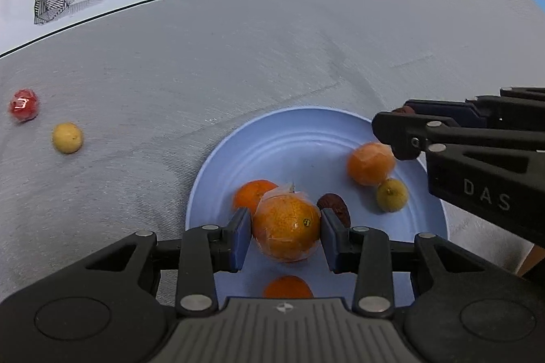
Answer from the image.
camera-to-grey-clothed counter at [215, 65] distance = 0.289 m
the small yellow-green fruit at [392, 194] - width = 0.028 m
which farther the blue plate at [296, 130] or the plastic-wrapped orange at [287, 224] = the blue plate
